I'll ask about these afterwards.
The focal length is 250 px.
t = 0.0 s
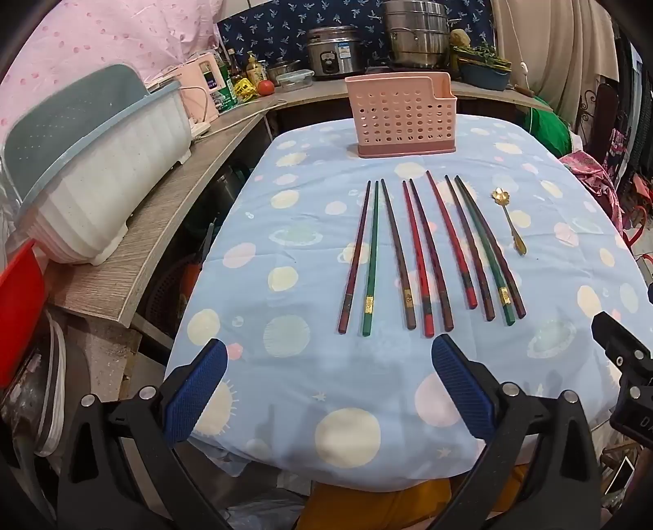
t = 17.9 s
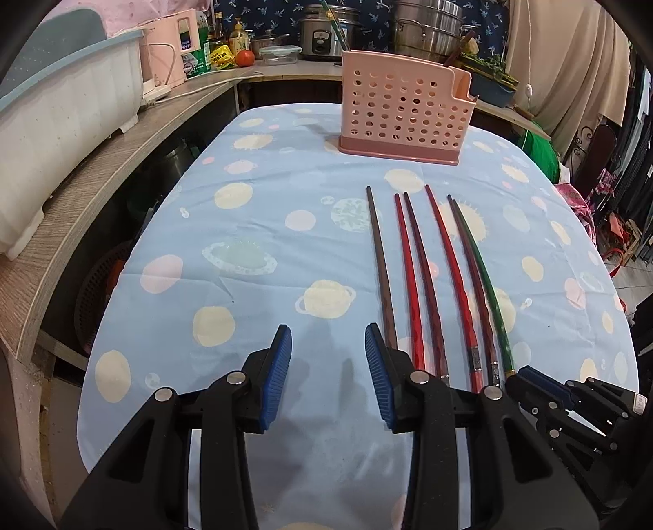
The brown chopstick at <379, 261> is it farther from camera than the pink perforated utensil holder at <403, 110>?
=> no
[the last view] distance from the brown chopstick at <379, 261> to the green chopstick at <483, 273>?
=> 4.2 inches
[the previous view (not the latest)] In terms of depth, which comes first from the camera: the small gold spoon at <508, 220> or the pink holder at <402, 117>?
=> the small gold spoon
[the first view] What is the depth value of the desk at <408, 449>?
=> 5.9 inches
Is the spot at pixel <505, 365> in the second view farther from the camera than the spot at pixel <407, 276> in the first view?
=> no
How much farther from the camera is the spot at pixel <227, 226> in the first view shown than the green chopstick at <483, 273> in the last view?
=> 6.6 inches
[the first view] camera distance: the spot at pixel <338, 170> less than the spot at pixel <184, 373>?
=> no
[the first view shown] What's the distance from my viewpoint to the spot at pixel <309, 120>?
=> 33.7 inches
